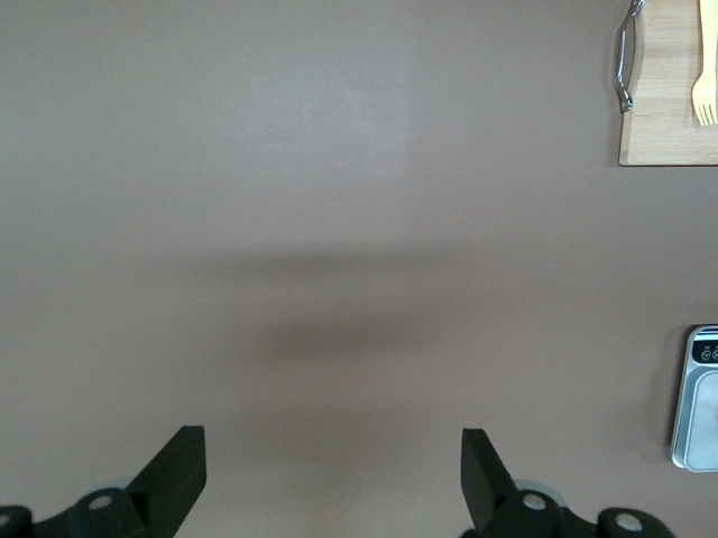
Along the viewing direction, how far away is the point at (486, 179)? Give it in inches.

19.9

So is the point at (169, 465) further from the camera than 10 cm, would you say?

yes

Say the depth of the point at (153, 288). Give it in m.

0.506

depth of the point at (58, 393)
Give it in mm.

526

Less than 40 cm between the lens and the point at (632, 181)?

no

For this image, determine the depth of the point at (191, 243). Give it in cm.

49.8

